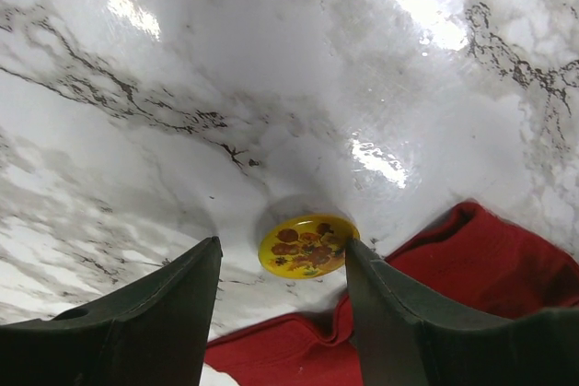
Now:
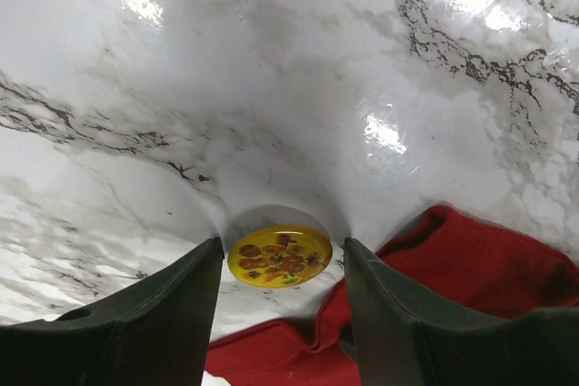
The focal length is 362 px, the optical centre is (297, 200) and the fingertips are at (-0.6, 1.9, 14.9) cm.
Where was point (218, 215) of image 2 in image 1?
[259, 201]
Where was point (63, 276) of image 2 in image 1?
[85, 261]
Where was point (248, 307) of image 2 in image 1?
[269, 300]
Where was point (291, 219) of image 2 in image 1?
[329, 209]
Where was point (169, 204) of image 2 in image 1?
[213, 187]
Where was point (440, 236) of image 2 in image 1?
[467, 231]
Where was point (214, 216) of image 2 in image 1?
[255, 202]
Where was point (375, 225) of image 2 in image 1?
[406, 218]
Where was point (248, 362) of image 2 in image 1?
[257, 357]
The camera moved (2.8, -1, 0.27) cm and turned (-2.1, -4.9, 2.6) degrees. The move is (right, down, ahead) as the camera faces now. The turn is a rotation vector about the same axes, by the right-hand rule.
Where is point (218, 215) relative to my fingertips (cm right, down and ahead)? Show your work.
In image 1: (259, 201)
Lens distortion: small
With the camera's turn undone = (259, 201) rotated by (2.1, 4.9, -2.6) degrees = (290, 189)
Parallax in x = 290 - 218 = 72 px
Pixels from centre = 290 - 297 = -7 px
Depth = (focal length × move right - pixels from centre × move ahead) / parallax = (362 × 2.8 - (-7) × 0.27) / 72 = (1013.6 - (-1.89)) / 72 = 1015.49 / 72 = 14.1 cm
Right of the camera = (x - centre x) × depth / focal length = (218 - 297) × 14.1 / 362 = -3.1 cm
Down from the camera = (y - centre y) × depth / focal length = (215 - 200) × 14.1 / 362 = 0.6 cm
From the fingertips = (right, down, depth) - fingertips = (-3.1, 0.6, 14.1) - (-0.6, 1.9, 14.9) = (-2.5, -1.3, -0.8) cm
Between the fingers? maybe
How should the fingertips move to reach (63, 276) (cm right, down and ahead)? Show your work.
In image 1: (85, 261)
Lens distortion: small
With the camera's turn undone = (85, 261) rotated by (2.1, 4.9, -2.6) degrees = (128, 253)
Parallax in x = 128 - 63 = 65 px
Pixels from centre = 128 - 297 = -169 px
Depth = (focal length × move right - pixels from centre × move ahead) / parallax = (362 × 2.8 - (-169) × 0.27) / 65 = (1013.6 - (-45.63)) / 65 = 1059.23 / 65 = 16.3 cm
Right of the camera ≈ -10.7 cm
Down from the camera ≈ 3.5 cm
From the fingertips = (right, down, depth) - fingertips = (-10.7, 3.5, 16.3) - (-0.6, 1.9, 14.9) = (-10.1, 1.6, 1.4) cm
Between the fingers? no
